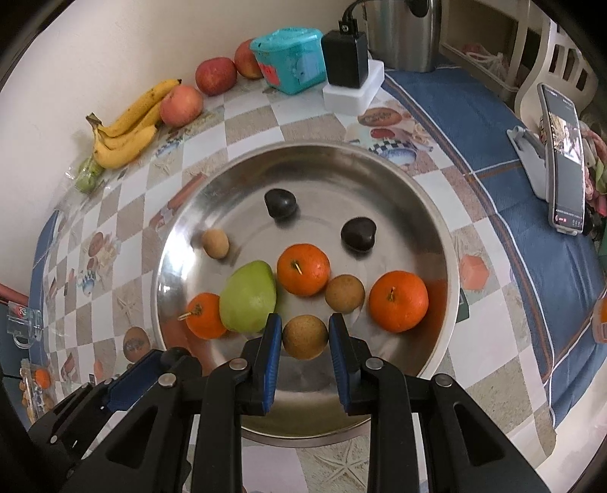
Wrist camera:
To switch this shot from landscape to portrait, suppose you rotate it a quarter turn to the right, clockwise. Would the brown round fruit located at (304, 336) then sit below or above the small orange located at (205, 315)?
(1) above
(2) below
2
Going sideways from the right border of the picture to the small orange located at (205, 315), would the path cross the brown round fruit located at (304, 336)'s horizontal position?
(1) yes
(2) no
1
